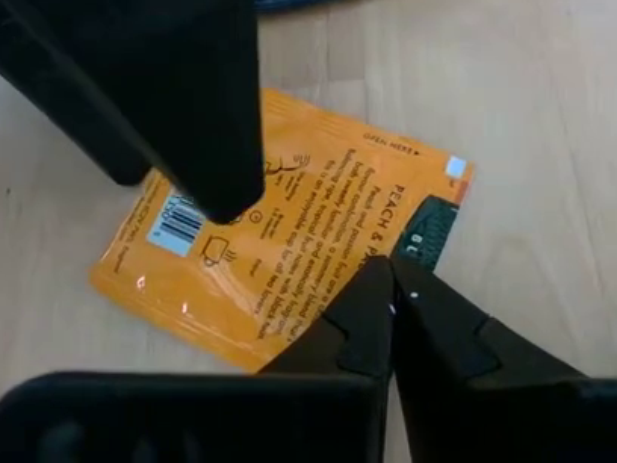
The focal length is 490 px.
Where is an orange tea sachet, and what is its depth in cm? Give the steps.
Pixel: (280, 245)
Edge pixels: (220, 355), (339, 115)
Span in pixels = sqrt((339 - 220)^2 + (355 - 115)^2) = 268 px
Physical span ≈ 6.4 cm
Distance from the camera = focal length * physical span / span in pixels = 490 * 6.4 / 268 = 11.7 cm
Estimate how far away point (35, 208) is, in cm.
13.3
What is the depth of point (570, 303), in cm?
10.1
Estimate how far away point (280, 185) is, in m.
0.120
